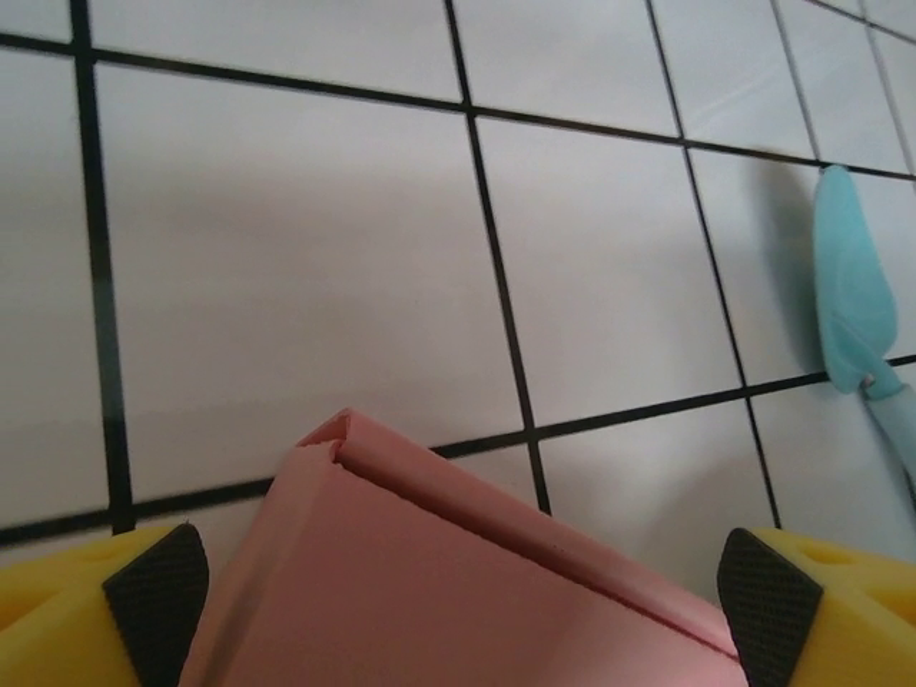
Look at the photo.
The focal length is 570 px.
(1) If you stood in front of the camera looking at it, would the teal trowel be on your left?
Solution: Yes
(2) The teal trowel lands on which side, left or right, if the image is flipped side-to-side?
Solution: Left
